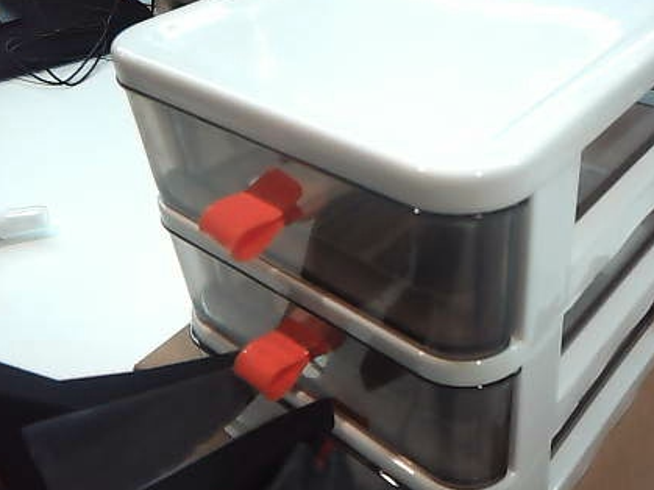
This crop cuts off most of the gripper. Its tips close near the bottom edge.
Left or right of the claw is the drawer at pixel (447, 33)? Going by the photo, right.
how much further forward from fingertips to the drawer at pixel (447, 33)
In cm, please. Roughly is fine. Something like 13cm.
